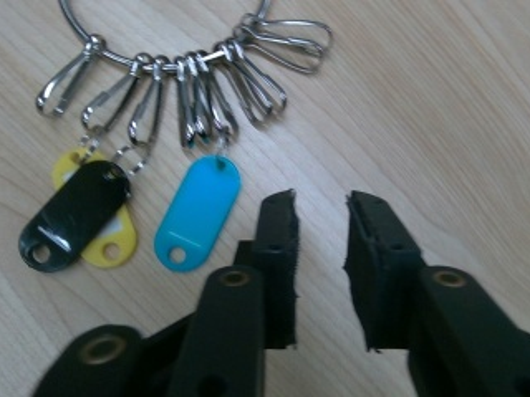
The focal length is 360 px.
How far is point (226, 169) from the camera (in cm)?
14.4
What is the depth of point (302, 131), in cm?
15.2
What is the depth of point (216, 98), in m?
0.148
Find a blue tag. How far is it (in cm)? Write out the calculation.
Location: (197, 209)
Opposite edges: (170, 268), (226, 157)
Size in pixels = √((226 − 170)² + (268 − 157)²) = 124 px
Actual size ≈ 4.8 cm
Distance = focal length × actual size / size in pixels = 360 × 4.8 / 124 = 13.9 cm
